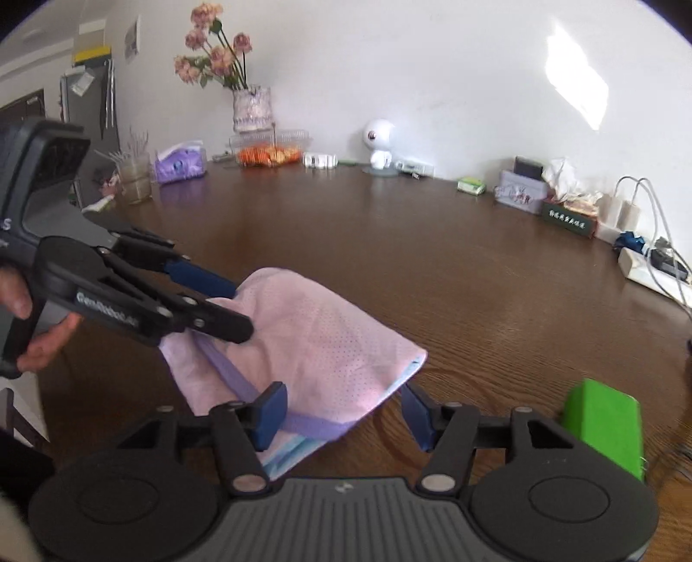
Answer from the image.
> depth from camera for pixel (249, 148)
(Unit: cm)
About 81.2 centimeters.
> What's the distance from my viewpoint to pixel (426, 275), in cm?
31.1 centimeters or so.
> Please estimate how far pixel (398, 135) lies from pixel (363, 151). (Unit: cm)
Best guess: 12.0 centimeters.
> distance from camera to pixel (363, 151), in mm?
That's 787 millimeters.
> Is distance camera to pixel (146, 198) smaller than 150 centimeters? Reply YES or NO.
YES
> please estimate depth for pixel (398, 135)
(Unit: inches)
It's roughly 27.5 inches from the lens.
